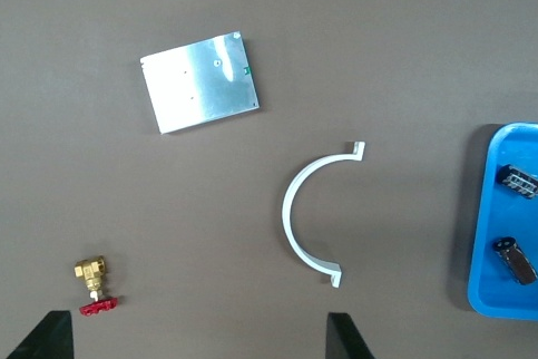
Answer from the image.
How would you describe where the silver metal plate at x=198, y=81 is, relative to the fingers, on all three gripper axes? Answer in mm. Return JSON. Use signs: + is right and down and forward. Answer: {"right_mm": -25, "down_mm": -143, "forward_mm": 396}
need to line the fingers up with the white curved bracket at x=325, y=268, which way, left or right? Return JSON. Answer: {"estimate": "right"}
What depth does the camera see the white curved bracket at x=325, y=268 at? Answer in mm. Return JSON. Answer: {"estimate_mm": 583}
